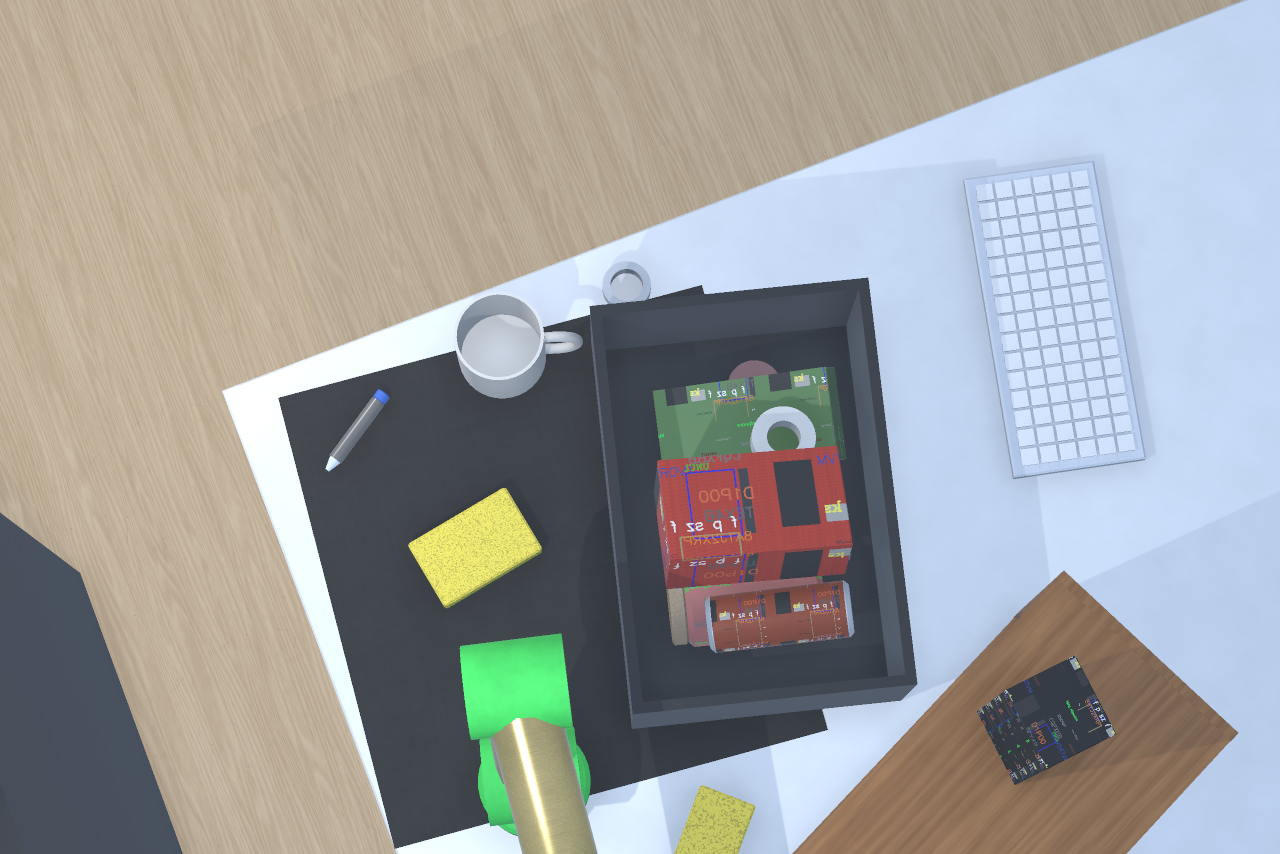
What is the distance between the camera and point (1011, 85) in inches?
152.49

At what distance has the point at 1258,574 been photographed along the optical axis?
3.058 metres

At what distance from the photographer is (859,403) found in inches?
119.66

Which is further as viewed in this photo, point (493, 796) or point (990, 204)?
point (990, 204)

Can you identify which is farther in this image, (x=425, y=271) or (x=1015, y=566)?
(x=425, y=271)

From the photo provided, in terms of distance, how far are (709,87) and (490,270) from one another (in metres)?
0.352

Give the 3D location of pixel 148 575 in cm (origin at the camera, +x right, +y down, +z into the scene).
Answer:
(-58.5, 17.7, 376.2)

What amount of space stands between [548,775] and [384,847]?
42.14 inches

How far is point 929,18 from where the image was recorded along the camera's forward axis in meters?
3.887

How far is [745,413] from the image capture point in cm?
300.7

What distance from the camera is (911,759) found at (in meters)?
2.721

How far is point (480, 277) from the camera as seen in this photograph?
3.827m

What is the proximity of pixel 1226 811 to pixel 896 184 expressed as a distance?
688 millimetres

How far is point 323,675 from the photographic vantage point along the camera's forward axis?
374.3 cm

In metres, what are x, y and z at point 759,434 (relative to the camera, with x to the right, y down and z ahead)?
(0.112, 0.007, 2.965)

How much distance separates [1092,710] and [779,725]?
558 mm

